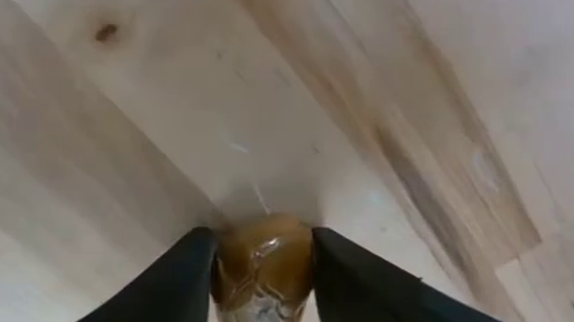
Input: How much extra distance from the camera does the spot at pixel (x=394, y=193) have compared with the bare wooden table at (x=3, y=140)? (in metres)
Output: ~0.021 m.
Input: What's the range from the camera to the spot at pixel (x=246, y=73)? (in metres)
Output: ~0.090 m.
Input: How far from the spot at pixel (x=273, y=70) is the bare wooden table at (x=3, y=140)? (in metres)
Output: ~0.060 m.
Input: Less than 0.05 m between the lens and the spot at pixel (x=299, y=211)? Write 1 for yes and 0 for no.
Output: 0
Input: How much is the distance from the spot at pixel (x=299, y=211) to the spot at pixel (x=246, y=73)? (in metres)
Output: ~0.036 m.
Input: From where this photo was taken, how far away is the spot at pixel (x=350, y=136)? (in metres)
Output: ~0.100 m.
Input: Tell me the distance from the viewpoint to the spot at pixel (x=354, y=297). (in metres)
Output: ~0.085 m.
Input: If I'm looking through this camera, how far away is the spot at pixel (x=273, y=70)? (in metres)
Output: ~0.091 m.
